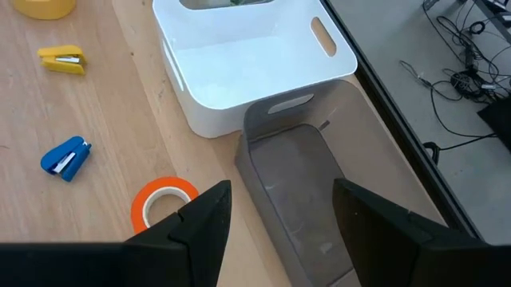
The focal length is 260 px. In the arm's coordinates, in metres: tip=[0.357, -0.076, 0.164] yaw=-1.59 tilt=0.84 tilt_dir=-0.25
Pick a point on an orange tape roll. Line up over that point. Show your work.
Orange tape roll: pixel (168, 186)
Spot straight below the gripper: (223, 234)
Offset right in the image ≈ -0.058 m
Offset up in the image ≈ 0.037 m
Image right, in the arm's axes = (cos(yaw), sin(yaw)) = (cos(-1.59), sin(-1.59)) = (-0.019, -1.000)
Image up, in the arm's axes = (-sin(yaw), cos(yaw)) = (1.000, -0.019)
Move = offset right * image right + offset up * image up = -0.058 * (-0.019, -1.000) + 0.037 * (1.000, -0.019) = (0.038, 0.057) m
Target = tip + move = (0.357, -0.076) + (0.038, 0.057) = (0.395, -0.019) m
Length of the move = sqrt(0.038^2 + 0.057^2) = 0.069 m
Lined up before the move (within 0.02 m)? 0.069 >= 0.02, so no
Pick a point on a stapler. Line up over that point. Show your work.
Stapler: pixel (62, 160)
Spot straight below the gripper: (223, 234)
Offset right in the image ≈ -0.151 m
Offset up in the image ≈ 0.053 m
Image right, in the arm's axes = (cos(yaw), sin(yaw)) = (cos(-1.59), sin(-1.59)) = (-0.019, -1.000)
Image up, in the arm's axes = (-sin(yaw), cos(yaw)) = (1.000, -0.019)
Move = offset right * image right + offset up * image up = -0.151 * (-0.019, -1.000) + 0.053 * (1.000, -0.019) = (0.056, 0.150) m
Target = tip + move = (0.357, -0.076) + (0.056, 0.150) = (0.413, 0.074) m
Length of the move = sqrt(0.056^2 + 0.150^2) = 0.160 m
Lined up before the move (within 0.02 m)? 0.160 >= 0.02, so no
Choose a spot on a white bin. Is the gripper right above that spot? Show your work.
White bin: pixel (243, 52)
Spot straight below the gripper: (223, 234)
Offset right in the image ≈ 0.011 m
Offset up in the image ≈ 0.234 m
Image right, in the arm's axes = (cos(yaw), sin(yaw)) = (cos(-1.59), sin(-1.59)) = (-0.019, -1.000)
Image up, in the arm's axes = (-sin(yaw), cos(yaw)) = (1.000, -0.019)
Move = offset right * image right + offset up * image up = 0.011 * (-0.019, -1.000) + 0.234 * (1.000, -0.019) = (0.234, -0.015) m
Target = tip + move = (0.357, -0.076) + (0.234, -0.015) = (0.591, -0.091) m
Length of the move = sqrt(0.234^2 + (-0.015)^2) = 0.234 m
Lined up (within 0.02 m)? 0.234 >= 0.02, so no
